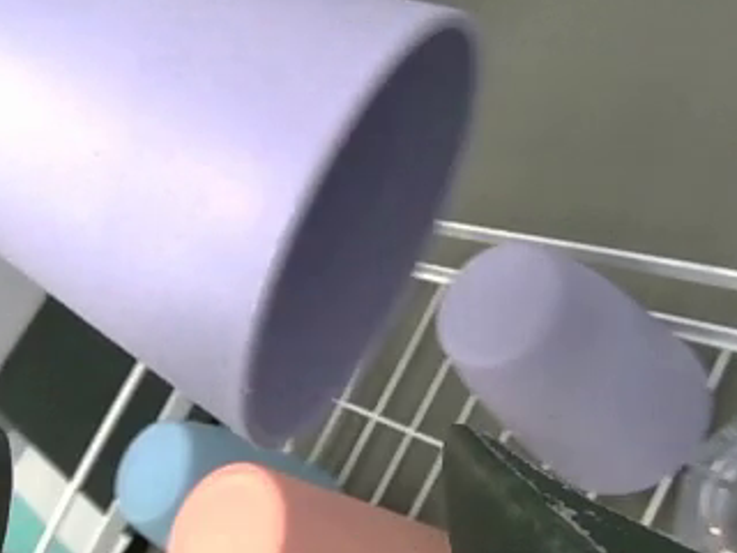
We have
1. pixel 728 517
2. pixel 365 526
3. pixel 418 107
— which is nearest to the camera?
pixel 418 107

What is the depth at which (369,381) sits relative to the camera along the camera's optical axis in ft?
1.837

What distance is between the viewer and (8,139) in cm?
15.4

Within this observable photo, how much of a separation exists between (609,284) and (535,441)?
73 mm

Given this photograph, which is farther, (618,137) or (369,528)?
(618,137)

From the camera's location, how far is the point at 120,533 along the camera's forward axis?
1.994 feet

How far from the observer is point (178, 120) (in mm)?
144

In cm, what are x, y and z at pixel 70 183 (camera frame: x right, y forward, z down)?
(-5.1, 15.0, -1.6)

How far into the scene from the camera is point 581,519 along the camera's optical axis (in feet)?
0.344

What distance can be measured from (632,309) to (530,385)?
52mm

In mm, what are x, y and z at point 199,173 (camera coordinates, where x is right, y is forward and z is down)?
(-27, 141, -16)

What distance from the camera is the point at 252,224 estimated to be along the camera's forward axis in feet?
0.450

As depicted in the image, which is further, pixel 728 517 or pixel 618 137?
pixel 618 137

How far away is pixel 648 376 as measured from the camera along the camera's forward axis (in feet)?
1.181

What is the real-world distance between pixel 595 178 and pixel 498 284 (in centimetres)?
22.5

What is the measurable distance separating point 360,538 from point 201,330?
22.9 centimetres

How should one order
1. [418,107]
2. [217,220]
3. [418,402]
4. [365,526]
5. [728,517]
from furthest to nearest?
1. [418,402]
2. [365,526]
3. [728,517]
4. [418,107]
5. [217,220]

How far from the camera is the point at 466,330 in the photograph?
337 millimetres

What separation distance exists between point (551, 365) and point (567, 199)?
22.9 cm

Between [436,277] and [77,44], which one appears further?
[436,277]

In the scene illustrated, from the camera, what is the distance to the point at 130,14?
15.6cm

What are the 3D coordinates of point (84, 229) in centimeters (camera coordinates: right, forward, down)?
(-4.9, 15.1, -0.8)

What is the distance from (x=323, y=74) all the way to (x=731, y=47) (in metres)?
0.444
